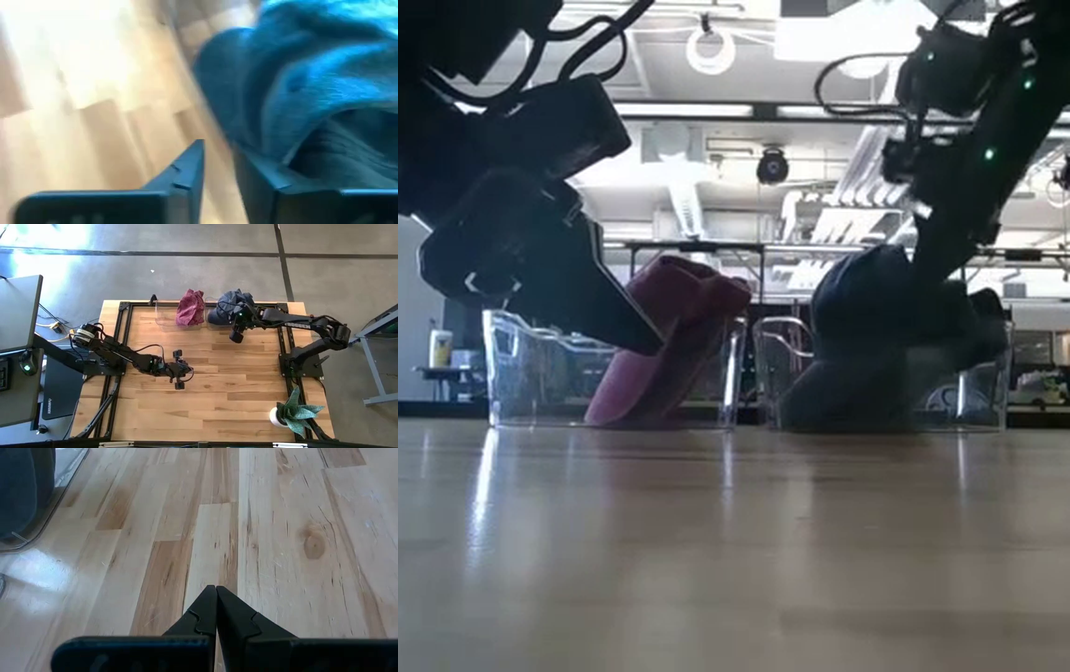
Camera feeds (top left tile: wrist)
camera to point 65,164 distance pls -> Approx. 20.6 centimeters
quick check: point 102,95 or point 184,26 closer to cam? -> Point 102,95
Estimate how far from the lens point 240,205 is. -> Approx. 22.6 centimeters
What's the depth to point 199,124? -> Approx. 23.8 centimeters
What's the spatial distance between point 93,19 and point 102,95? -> Approx. 9.9 centimeters
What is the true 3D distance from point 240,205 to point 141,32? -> Approx. 23.8 centimeters
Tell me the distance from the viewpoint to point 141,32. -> Approx. 25.2 centimeters
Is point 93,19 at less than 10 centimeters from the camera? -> Nope
